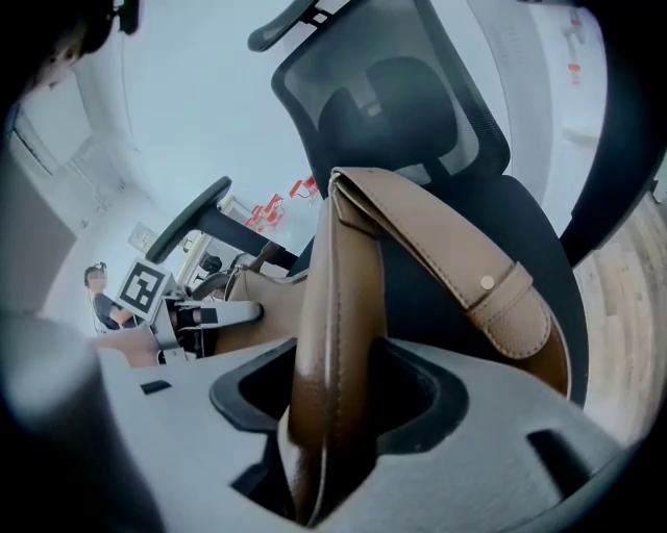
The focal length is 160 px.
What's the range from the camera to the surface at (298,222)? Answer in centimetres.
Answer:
The camera is 67.0cm from the surface at (298,222).
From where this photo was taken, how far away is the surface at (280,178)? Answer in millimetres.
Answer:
The surface at (280,178) sits about 786mm away.
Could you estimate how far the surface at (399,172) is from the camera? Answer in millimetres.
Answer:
About 338mm from the camera.
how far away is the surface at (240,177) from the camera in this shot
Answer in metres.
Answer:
Maybe 0.893m.
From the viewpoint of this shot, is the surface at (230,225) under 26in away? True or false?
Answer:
true
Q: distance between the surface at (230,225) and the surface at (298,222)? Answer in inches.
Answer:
Roughly 14.9in.
